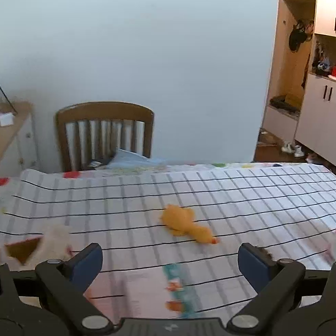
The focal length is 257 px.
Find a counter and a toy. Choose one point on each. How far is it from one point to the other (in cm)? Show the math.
Counter: at (8, 134), depth ≈ 76.0 cm
Toy: at (185, 223), depth ≈ 45.4 cm
Gap in the image plane ≈ 64.9 cm
Depth gap = 76.0 − 45.4 = 30.6 cm
Distance = √(gap in the image plane² + depth gap²) = √(64.9² + 30.6²) = 71.8 cm
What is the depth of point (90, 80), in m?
1.086
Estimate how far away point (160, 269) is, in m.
0.364
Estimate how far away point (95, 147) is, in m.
1.213
